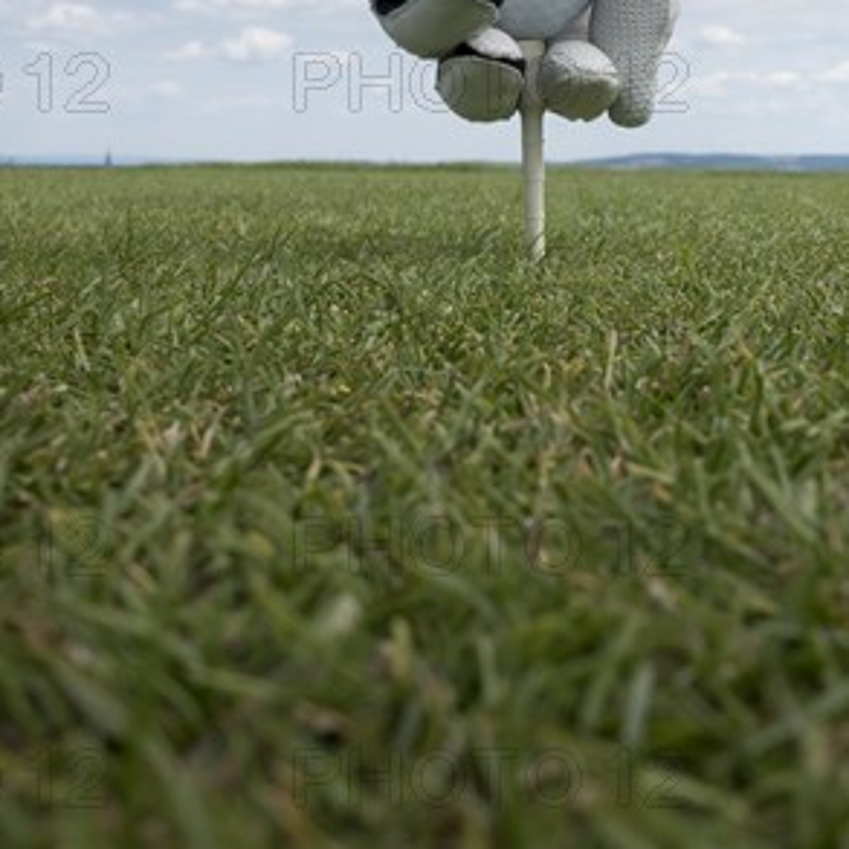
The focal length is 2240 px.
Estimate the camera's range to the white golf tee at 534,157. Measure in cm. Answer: 61 cm.
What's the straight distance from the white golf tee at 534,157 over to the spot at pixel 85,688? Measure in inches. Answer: 12 in.
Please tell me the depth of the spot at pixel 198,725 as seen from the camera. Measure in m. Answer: 0.32 m.
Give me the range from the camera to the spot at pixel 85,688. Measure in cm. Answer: 32 cm.
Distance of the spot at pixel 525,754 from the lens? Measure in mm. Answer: 316 mm.
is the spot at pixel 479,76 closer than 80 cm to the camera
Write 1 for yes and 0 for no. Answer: 1
